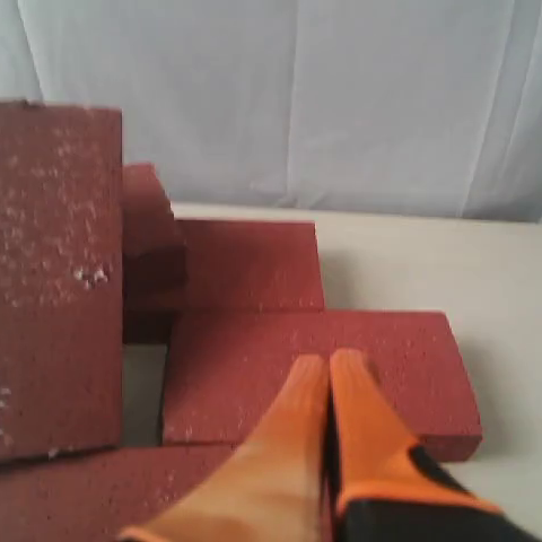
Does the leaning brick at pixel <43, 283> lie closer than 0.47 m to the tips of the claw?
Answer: yes
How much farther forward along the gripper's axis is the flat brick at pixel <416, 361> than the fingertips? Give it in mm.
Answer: 285 mm forward.
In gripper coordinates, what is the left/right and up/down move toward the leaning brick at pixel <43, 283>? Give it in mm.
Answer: Go 181 mm to the left and 73 mm down.
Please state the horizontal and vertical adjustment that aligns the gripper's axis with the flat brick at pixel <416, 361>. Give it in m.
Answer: In the gripper frame, pointing the fingers straight at the flat brick at pixel <416, 361> calls for a shift of 0.069 m to the right and 0.170 m down.
